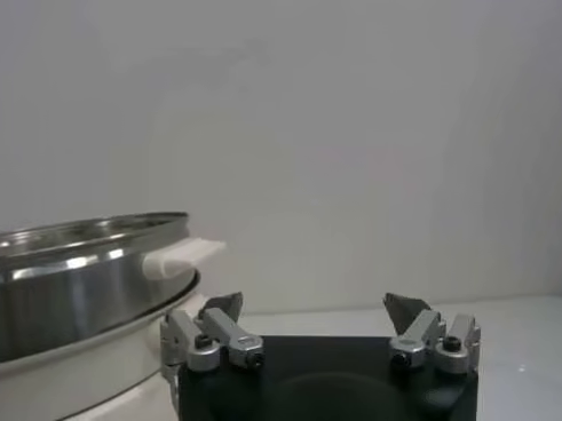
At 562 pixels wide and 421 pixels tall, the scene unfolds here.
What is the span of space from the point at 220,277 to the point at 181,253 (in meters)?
0.370

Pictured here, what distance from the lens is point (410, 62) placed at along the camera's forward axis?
590mm

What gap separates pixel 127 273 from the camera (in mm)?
311

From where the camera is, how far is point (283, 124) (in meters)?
0.637

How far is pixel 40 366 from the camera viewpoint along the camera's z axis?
27.6 centimetres

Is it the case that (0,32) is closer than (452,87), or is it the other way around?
(452,87)

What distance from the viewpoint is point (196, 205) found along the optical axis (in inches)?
27.03

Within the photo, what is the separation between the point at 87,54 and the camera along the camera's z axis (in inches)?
26.94

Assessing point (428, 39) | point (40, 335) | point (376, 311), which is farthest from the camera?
point (376, 311)

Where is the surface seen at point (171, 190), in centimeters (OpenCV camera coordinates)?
(-20.0, -3.6, 69.3)

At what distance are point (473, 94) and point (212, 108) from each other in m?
0.433

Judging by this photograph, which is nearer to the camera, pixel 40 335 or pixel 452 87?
pixel 40 335

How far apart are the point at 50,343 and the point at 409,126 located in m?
0.553

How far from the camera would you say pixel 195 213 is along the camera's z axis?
68.8 centimetres

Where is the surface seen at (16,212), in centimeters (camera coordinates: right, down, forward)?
(-52.5, 0.4, 76.3)

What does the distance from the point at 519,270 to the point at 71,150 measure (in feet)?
2.759

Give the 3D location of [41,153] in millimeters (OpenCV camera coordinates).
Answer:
(-458, -109, 735)

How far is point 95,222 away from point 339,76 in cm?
43.2

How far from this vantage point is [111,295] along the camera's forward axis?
301 millimetres

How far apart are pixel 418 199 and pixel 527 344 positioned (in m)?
0.260

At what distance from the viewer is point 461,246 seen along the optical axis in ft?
2.064

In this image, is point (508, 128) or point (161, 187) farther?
point (161, 187)

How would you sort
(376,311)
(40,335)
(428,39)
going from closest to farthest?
1. (40,335)
2. (428,39)
3. (376,311)
